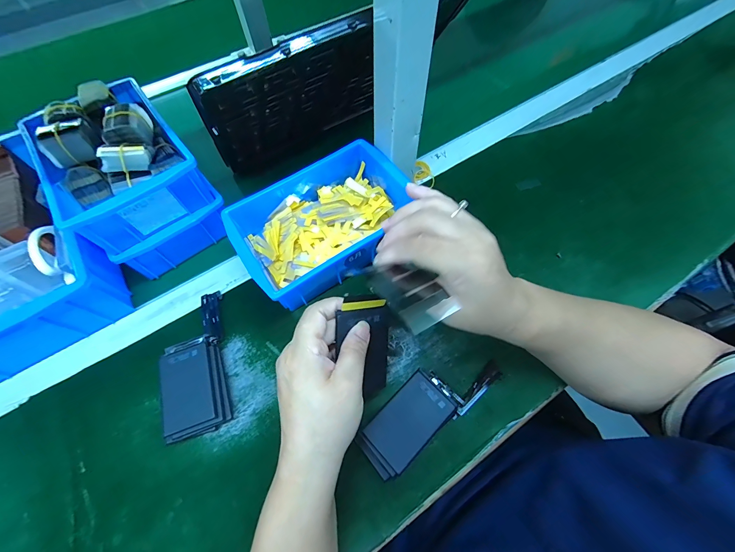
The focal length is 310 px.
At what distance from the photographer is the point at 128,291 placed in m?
0.38

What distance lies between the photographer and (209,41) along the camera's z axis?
66.0cm

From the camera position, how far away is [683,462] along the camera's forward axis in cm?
19.6

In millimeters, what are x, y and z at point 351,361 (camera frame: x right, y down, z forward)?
(-11, 61, 221)

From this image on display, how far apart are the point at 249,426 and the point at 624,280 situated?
0.45 m

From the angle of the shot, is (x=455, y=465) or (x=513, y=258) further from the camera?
(x=513, y=258)

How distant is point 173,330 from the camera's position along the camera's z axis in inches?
13.75

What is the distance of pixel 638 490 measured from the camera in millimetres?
195

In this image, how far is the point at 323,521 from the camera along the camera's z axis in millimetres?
203

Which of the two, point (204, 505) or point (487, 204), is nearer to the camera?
point (204, 505)

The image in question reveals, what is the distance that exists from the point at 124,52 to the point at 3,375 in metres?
0.66

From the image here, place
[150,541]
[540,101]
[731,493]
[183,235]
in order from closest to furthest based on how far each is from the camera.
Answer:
1. [731,493]
2. [150,541]
3. [183,235]
4. [540,101]

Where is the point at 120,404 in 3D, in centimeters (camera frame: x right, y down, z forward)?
(-25.8, 13.4, 32.3)

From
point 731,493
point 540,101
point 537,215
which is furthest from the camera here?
point 540,101

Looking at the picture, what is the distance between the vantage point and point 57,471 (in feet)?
0.96

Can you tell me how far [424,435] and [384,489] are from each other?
59mm

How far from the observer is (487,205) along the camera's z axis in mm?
431

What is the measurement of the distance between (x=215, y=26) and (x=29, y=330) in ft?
2.19

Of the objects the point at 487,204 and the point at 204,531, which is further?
the point at 487,204

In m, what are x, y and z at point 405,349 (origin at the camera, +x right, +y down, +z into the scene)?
(0.041, 0.079, 0.335)

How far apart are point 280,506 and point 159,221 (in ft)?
0.99

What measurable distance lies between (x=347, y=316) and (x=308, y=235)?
156 millimetres

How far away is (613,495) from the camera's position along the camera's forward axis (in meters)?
0.20
